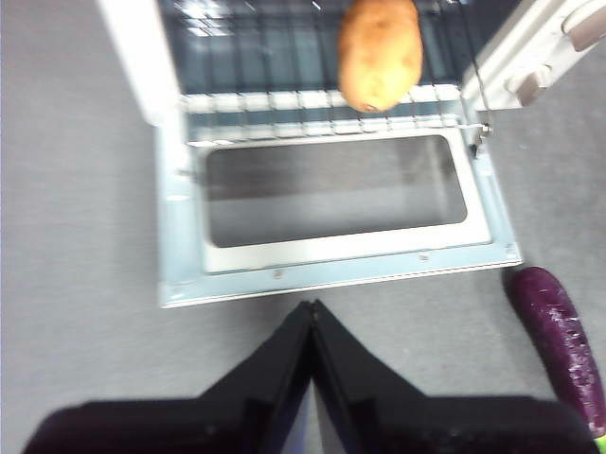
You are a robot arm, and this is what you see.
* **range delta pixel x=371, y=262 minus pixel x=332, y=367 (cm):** 25.9
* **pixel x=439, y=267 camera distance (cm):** 35.3
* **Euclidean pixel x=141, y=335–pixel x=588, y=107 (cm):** 51.2
